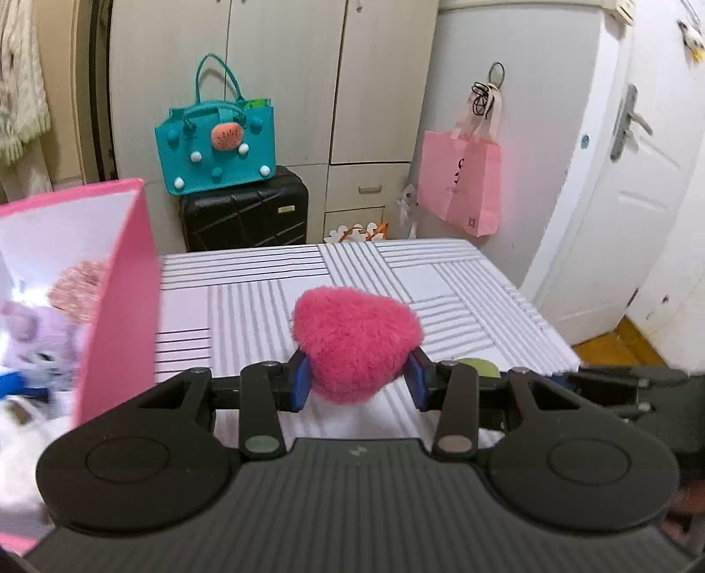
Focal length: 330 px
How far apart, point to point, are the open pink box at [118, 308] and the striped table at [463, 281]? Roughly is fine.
34 centimeters
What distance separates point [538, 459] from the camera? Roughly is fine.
5 centimeters
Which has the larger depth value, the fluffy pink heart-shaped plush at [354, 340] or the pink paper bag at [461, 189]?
the pink paper bag
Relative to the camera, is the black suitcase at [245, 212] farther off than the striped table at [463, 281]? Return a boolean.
true
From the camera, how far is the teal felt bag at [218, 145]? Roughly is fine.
68 centimeters
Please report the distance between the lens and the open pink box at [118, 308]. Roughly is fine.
15 centimeters
